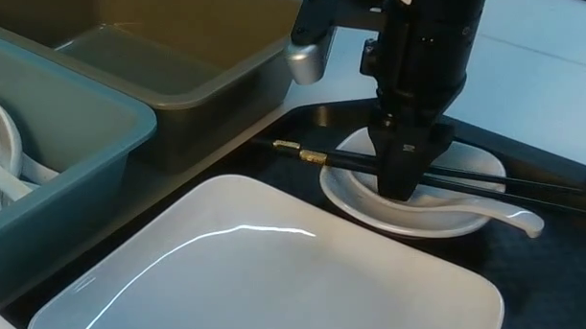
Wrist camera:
Find out if pixel column 195, row 164 is farther than 200 centimetres from the camera
Nope.
What depth would a depth sensor at the camera report for pixel column 343, row 135? Report lengths in cm. Roughly is fine. Write numbers in words.
Seventy-seven centimetres.
For this image, is the camera closer to pixel column 374, row 200 or not, when compared with pixel column 101, row 40?
Yep.
